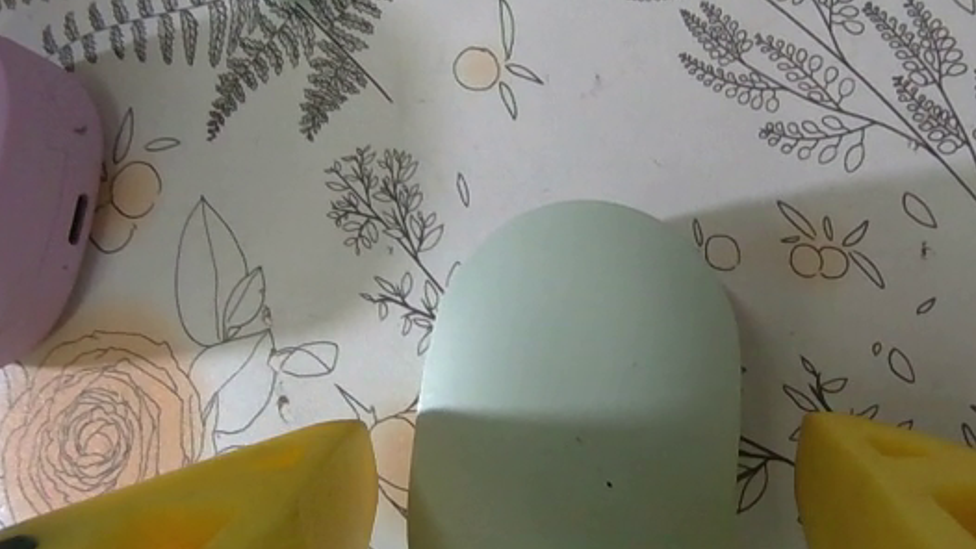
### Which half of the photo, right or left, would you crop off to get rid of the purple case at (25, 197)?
left

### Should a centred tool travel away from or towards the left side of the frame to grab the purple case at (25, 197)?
towards

